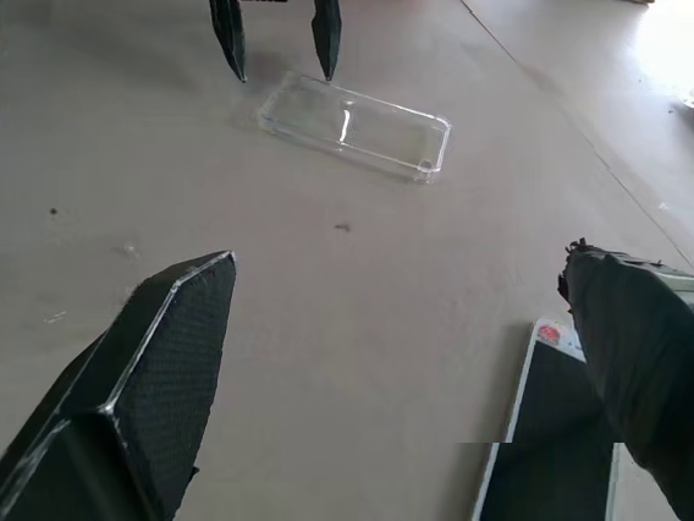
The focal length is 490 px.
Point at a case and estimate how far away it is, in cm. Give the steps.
Pixel: (353, 126)
Endpoints: (267, 99), (444, 154)
Size in pixels = √((444 − 267)² + (154 − 99)²) = 185 px
Actual size ≈ 12.6 cm
Depth = focal length × actual size / size in pixels = 490 × 12.6 / 185 = 33.4 cm
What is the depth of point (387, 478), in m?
0.192
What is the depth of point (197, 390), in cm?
8.0
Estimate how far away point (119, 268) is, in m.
0.233
